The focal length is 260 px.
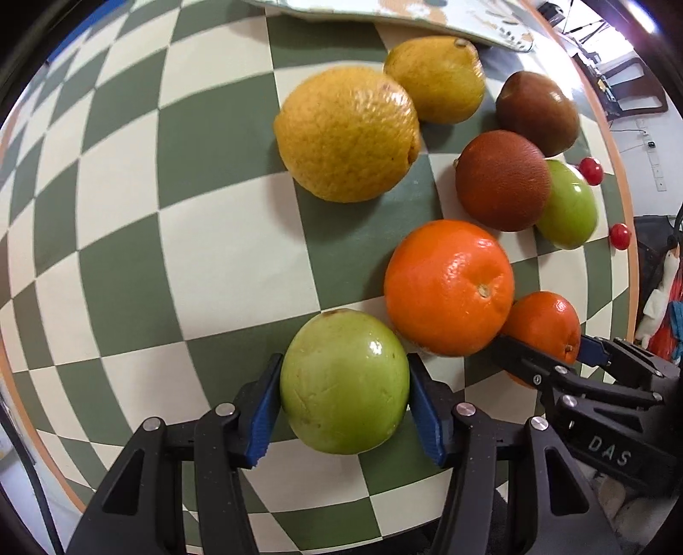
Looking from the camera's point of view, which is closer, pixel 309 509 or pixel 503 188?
pixel 503 188

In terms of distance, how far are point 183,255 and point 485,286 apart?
152 mm

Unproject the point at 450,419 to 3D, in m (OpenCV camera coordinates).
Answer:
(0.033, 0.040, 0.070)

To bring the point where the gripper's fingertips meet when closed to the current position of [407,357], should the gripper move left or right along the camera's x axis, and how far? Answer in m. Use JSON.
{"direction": "right", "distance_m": 0.027}

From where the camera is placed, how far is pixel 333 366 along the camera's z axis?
0.283 feet

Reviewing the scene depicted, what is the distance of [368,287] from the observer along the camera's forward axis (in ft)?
0.464

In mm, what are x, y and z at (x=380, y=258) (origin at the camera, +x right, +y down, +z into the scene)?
(21, -17, 141)

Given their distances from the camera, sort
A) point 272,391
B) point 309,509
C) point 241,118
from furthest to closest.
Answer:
point 309,509, point 241,118, point 272,391

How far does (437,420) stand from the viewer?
0.070 meters

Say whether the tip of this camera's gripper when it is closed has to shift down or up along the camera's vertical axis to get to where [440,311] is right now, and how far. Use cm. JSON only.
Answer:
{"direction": "up", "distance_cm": 2.6}

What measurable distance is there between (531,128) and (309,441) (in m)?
0.216

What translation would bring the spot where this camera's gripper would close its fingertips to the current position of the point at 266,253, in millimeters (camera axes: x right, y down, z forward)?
(-40, -54, 2)

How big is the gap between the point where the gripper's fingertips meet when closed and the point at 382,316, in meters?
0.032

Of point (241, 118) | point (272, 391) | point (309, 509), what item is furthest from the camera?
point (309, 509)

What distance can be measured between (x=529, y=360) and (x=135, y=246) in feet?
0.735

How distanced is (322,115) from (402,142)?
33mm

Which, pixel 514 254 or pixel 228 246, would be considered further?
pixel 514 254

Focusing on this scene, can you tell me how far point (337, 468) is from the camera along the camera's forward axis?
0.490 ft

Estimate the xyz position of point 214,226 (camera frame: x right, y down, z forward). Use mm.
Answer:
(-70, -34, 127)

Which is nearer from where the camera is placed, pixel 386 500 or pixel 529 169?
pixel 529 169

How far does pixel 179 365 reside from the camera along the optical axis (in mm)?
130

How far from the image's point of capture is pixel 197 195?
0.404ft

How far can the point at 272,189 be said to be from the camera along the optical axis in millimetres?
130

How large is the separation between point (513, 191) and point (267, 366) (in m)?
0.139

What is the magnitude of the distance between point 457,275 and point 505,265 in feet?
0.094

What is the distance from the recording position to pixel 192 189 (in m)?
0.122

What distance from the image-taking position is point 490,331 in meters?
0.103
